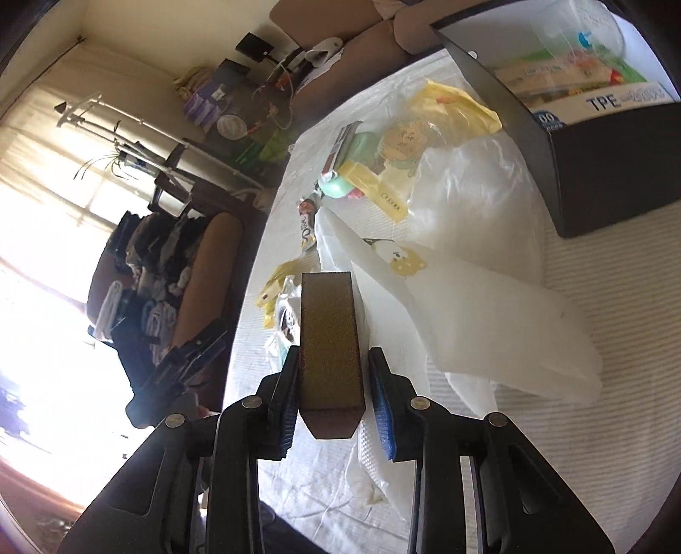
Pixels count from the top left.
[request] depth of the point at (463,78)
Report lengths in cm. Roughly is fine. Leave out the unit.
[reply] 30
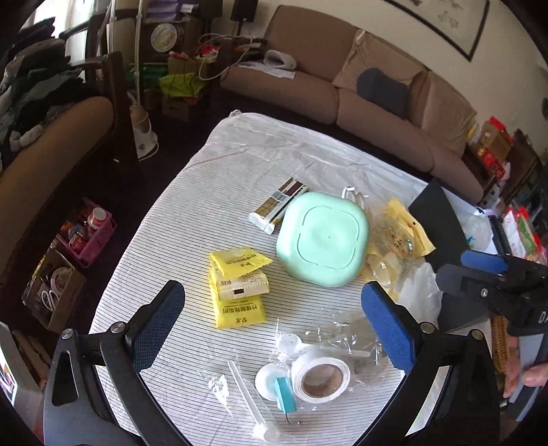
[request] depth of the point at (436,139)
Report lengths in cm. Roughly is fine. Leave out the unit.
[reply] 115
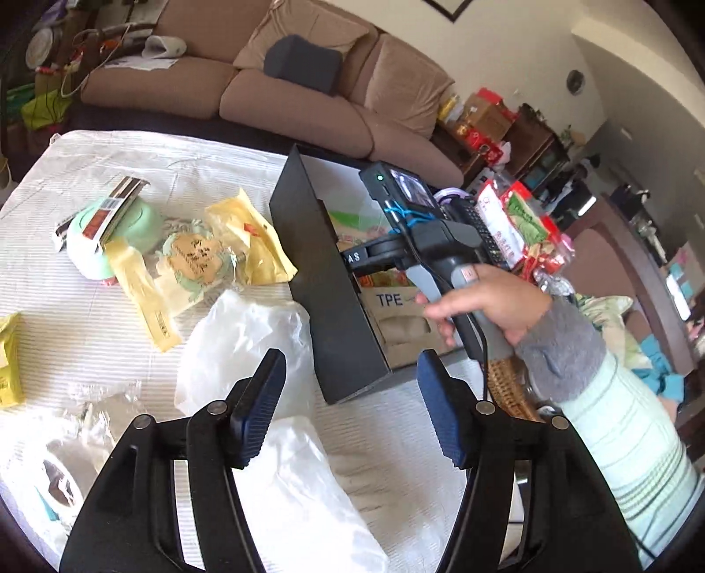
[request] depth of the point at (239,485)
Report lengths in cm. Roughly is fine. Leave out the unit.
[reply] 16
